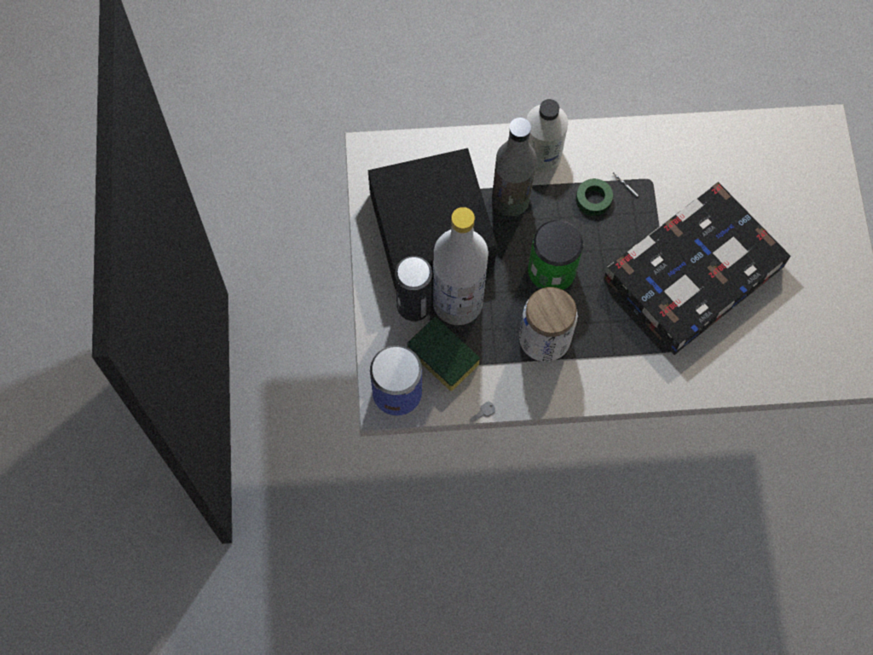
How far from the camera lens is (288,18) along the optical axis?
3.033 m

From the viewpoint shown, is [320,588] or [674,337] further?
[320,588]

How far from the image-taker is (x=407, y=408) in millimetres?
1983

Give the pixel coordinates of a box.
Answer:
(426,205)

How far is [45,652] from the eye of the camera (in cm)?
254.1

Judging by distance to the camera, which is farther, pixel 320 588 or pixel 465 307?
pixel 320 588

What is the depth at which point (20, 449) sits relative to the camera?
2678 mm

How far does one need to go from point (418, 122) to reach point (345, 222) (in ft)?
0.930

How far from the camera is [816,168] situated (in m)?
2.158

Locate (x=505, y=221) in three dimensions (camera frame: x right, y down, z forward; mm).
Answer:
(109, -166, 2118)

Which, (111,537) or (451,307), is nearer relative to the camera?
(451,307)

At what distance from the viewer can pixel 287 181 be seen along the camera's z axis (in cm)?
289.1

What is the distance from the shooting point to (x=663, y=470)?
267.4 cm

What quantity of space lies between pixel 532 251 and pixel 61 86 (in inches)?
56.04

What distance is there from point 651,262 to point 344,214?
3.216 feet

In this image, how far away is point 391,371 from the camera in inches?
75.46

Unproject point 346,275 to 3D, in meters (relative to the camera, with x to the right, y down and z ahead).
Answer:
(-0.187, -0.107, 2.815)

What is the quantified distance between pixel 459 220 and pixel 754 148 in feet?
2.066
